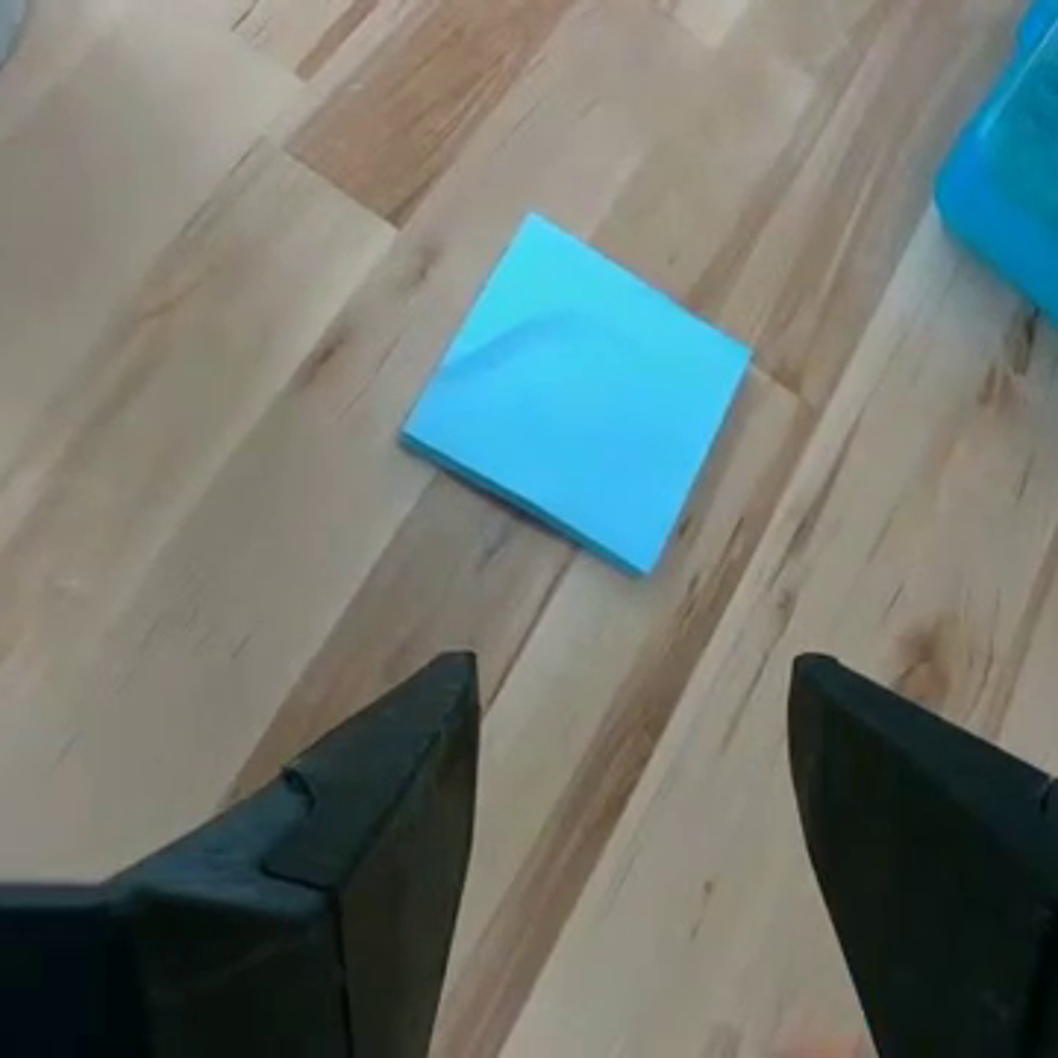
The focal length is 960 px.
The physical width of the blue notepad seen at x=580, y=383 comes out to 3 inches.
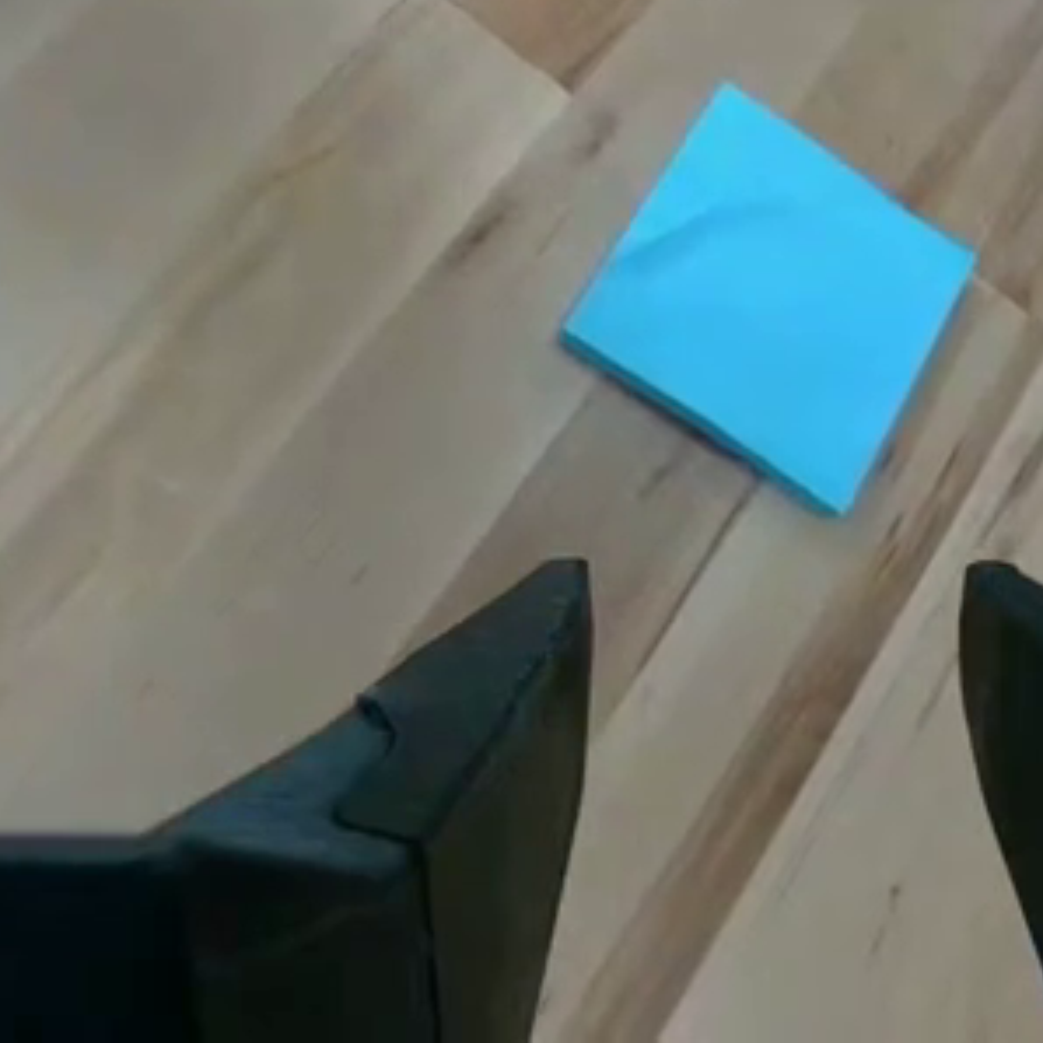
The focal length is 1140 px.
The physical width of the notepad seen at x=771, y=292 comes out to 3 inches.
